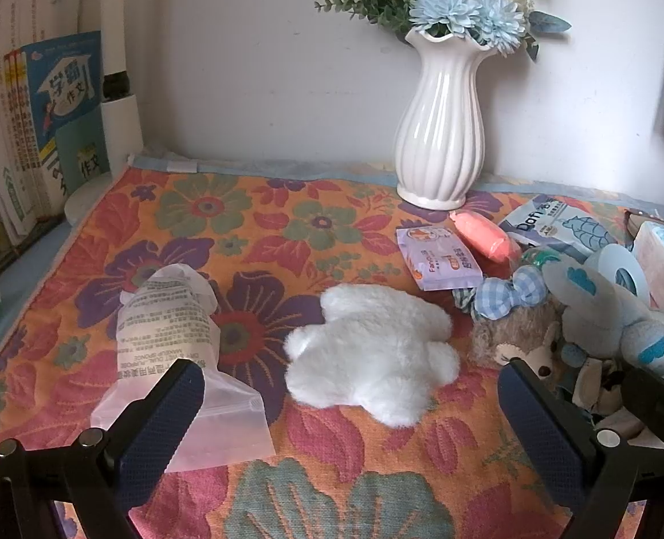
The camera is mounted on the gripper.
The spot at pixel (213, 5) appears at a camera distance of thirty-one centimetres.
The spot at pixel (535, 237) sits twenty-five centimetres from the camera.
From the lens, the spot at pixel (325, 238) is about twenty-eight centimetres away.
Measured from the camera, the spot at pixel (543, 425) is seven centimetres away.
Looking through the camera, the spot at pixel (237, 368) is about eighteen centimetres away.
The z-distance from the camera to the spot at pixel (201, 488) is twelve centimetres.
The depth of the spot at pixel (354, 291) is nineteen centimetres.
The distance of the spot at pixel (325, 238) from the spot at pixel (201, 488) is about twenty centimetres.
